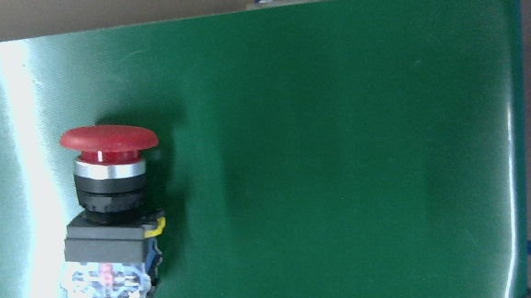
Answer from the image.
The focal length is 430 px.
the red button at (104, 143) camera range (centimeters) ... 17.0
